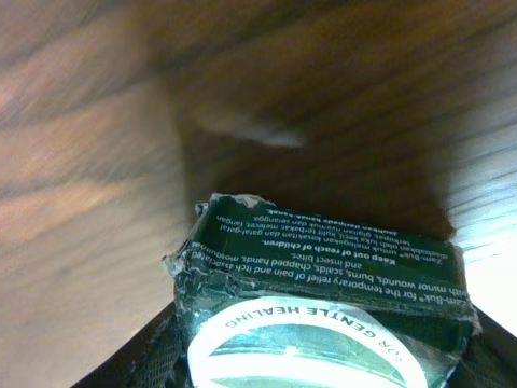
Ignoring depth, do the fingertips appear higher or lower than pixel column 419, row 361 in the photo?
Higher
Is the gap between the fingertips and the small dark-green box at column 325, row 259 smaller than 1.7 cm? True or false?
False
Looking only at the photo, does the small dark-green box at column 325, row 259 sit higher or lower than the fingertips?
Higher
